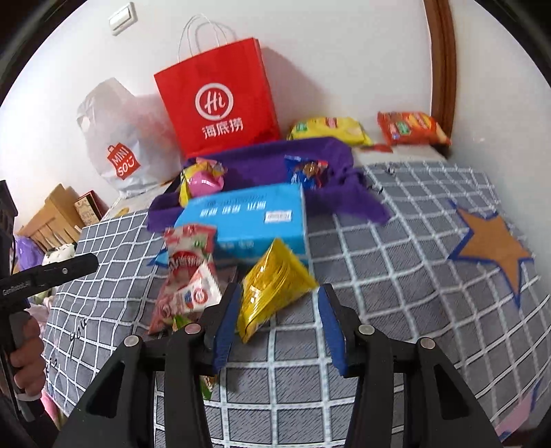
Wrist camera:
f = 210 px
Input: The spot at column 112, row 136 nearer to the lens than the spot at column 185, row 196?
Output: no
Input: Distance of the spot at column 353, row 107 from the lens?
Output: 45 cm
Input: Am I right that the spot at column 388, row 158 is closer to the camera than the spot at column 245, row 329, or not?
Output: no
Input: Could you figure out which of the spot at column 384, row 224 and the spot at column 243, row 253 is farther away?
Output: the spot at column 384, row 224
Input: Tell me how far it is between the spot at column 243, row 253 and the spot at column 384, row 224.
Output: 18 cm
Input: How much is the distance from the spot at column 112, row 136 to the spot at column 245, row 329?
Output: 51 cm
